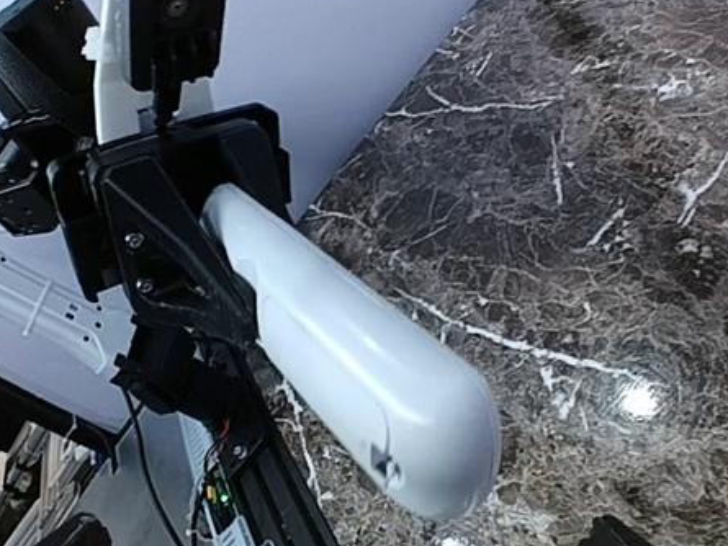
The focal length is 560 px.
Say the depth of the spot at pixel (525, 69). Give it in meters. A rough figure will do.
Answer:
0.56m.
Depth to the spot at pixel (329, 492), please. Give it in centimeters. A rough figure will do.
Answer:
44cm.
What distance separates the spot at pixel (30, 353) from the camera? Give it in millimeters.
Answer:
695mm.
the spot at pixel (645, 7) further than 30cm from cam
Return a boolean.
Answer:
True
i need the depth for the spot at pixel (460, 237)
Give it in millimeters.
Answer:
501mm.
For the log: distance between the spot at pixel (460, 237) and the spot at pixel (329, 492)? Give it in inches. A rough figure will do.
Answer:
10in.
